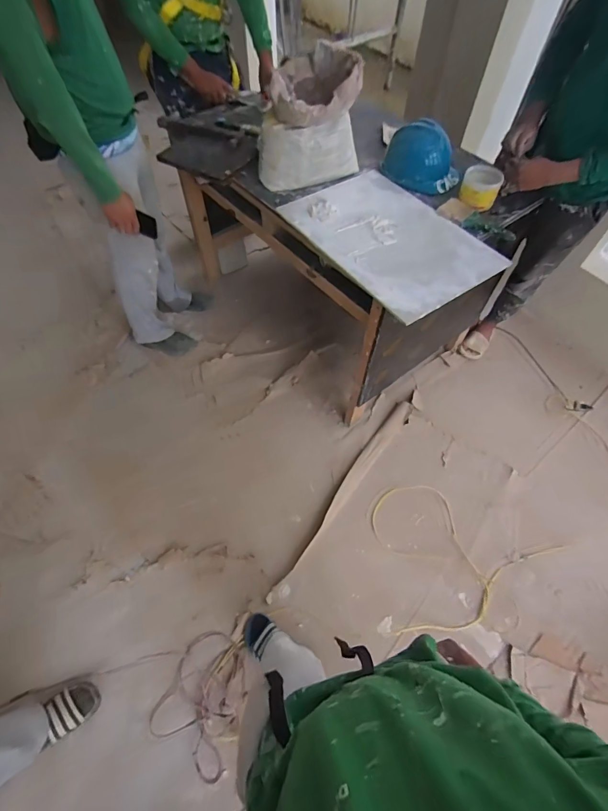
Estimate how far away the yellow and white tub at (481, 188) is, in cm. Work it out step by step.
Opposite edges: (494, 166), (473, 209)
Actual span: about 15.1 cm
Span in pixels = sqrt((494 - 473)^2 + (209 - 166)^2) = 48 px
Focal length: about 380 px
Distance from the camera = focal length * actual span / span in pixels = 380 * 15.1 / 48 = 119.5 cm
